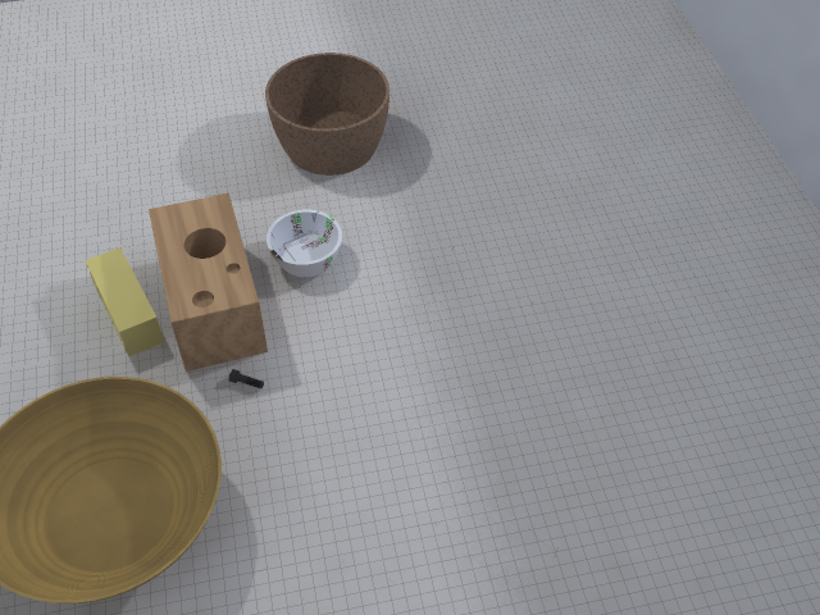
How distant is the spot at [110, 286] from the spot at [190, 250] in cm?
approximately 6.4 centimeters
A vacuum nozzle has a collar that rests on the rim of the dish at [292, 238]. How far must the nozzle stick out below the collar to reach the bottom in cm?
approximately 1.9 centimeters
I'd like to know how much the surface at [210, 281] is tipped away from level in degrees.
approximately 0°
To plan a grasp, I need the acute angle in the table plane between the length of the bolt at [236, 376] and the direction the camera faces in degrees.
approximately 70°
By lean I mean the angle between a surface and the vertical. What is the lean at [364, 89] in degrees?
approximately 10°
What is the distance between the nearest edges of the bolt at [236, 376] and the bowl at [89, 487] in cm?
approximately 5.7 centimeters
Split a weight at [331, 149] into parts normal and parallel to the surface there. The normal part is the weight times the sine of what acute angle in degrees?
approximately 8°
